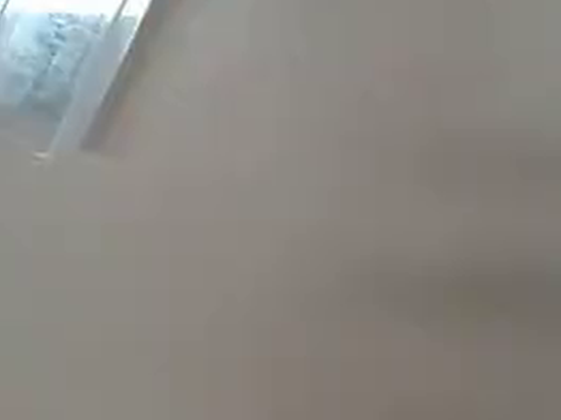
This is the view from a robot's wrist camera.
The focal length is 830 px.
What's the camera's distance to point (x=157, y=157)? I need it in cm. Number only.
60.7

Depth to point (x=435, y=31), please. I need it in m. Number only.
0.586

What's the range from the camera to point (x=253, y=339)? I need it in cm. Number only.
62.4

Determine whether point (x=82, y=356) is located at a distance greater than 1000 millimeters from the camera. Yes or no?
No.

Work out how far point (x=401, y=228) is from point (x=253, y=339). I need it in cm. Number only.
13.8

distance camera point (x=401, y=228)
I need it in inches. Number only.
23.9

